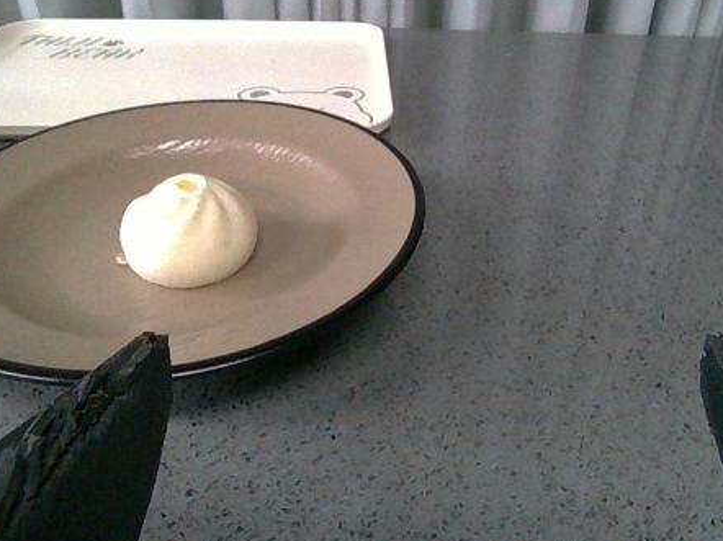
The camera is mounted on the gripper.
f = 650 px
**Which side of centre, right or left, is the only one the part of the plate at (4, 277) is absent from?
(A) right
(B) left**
(A) right

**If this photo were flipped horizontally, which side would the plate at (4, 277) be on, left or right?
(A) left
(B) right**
(B) right

